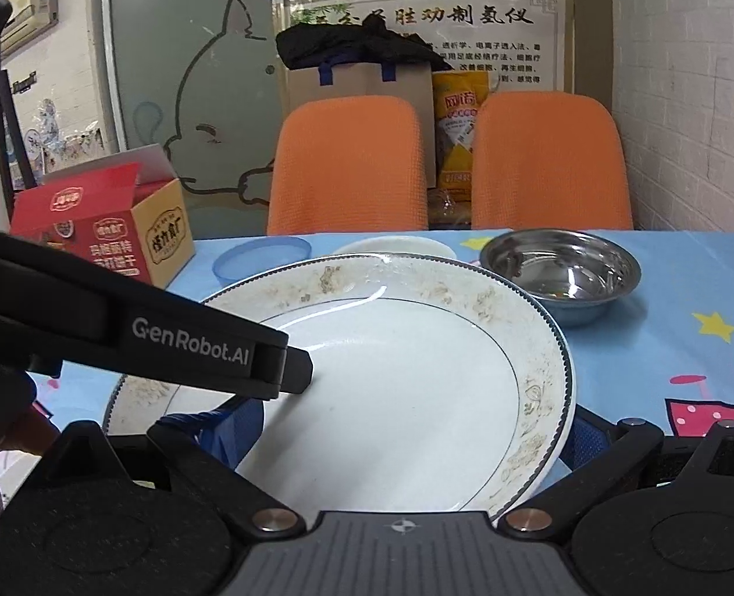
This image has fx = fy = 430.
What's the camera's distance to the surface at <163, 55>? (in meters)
Depth: 1.344 meters.

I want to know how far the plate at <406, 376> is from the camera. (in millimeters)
Somewhere near 166 millimeters.

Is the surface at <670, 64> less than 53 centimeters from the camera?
no

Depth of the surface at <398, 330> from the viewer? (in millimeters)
Its depth is about 185 millimeters.

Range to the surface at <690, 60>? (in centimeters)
About 63.9 centimeters from the camera.

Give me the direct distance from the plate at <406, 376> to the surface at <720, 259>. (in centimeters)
Just about 48.3 centimeters.

